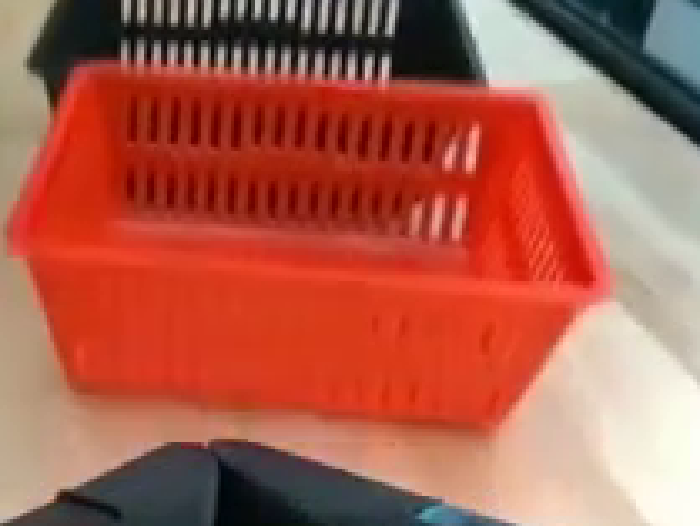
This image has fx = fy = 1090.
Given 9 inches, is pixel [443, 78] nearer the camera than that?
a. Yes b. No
b
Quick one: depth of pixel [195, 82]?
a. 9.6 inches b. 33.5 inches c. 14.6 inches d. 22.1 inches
c
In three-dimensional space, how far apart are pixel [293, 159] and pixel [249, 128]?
0.7 inches.
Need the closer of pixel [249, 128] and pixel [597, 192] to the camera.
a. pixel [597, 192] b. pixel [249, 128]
b
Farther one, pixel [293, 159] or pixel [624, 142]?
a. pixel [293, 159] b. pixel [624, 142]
b
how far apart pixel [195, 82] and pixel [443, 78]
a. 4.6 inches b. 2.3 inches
a
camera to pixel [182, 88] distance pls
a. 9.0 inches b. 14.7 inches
b
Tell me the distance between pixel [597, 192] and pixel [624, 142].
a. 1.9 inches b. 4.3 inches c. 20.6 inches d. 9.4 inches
a
